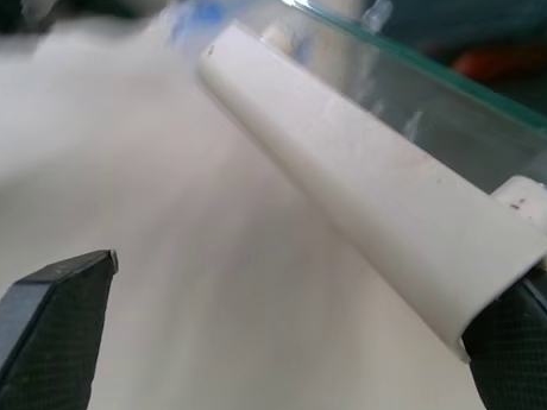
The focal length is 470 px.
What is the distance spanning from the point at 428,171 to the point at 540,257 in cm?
2.9

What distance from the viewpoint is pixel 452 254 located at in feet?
0.279

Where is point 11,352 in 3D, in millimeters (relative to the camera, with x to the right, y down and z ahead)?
(-35, 20, 60)

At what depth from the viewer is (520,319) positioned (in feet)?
0.236

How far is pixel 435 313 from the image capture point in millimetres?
86

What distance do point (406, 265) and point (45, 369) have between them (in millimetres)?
66

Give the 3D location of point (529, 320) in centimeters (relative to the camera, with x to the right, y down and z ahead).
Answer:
(3.8, 1.7, 7.0)

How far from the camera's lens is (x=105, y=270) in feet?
0.312

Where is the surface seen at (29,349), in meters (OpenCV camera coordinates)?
(-0.034, 0.020, 0.062)

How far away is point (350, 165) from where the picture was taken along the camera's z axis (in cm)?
10.7

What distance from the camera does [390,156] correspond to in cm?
10.4

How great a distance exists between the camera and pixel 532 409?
0.069 meters

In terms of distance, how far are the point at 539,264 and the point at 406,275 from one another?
23mm

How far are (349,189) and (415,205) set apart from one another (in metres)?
0.016

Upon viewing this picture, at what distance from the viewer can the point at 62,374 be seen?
0.072 meters

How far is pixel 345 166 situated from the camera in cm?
10.7
